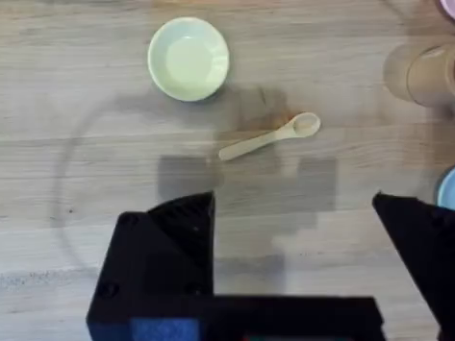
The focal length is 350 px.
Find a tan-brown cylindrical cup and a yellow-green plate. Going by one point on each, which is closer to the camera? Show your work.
Tan-brown cylindrical cup: pixel (447, 71), depth ~ 31.8 cm
Yellow-green plate: pixel (189, 58), depth ~ 35.2 cm
Compare the depths: 31.8 < 35.2
Closer: tan-brown cylindrical cup
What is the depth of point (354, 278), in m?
0.396
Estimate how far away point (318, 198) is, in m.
0.382
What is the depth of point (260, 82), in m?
0.363
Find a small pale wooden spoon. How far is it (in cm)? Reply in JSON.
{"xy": [269, 136], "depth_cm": 36.6}
